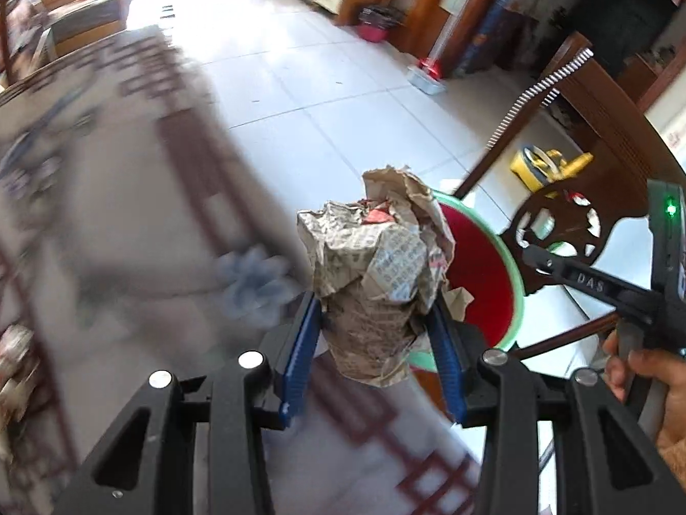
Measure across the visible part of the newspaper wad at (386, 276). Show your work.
Physical size ≈ 5.0 cm
Edge pixels: (315, 294), (451, 261)
Apparent size = √((451 − 315)² + (294 − 261)²) = 140 px
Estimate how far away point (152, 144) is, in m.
0.25
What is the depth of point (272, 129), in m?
1.33
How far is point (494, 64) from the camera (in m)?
2.71
